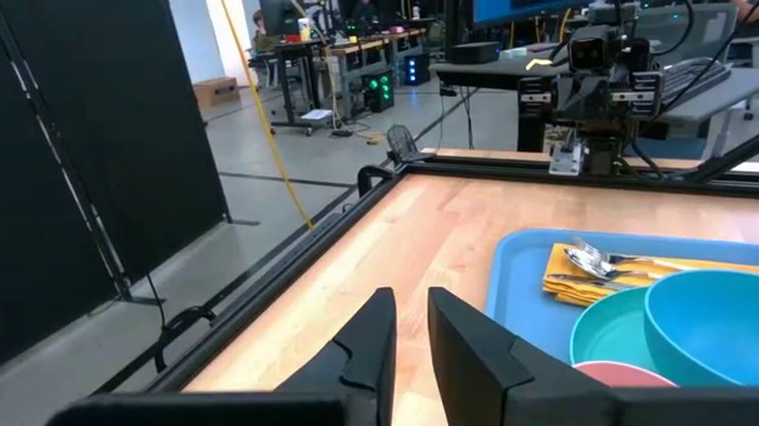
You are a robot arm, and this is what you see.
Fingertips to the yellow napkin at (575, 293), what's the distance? The gap is 0.413 meters.
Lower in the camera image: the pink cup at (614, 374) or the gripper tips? The pink cup at (614, 374) is lower in the camera image.
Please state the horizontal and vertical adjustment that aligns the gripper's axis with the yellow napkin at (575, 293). Move 0.221 meters to the right and 0.167 meters down.
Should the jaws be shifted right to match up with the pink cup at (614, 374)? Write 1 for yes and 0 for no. 1
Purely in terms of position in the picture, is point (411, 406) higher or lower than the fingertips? Point (411, 406) is lower in the picture.
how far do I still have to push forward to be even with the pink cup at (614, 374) Close to 0.146 meters.
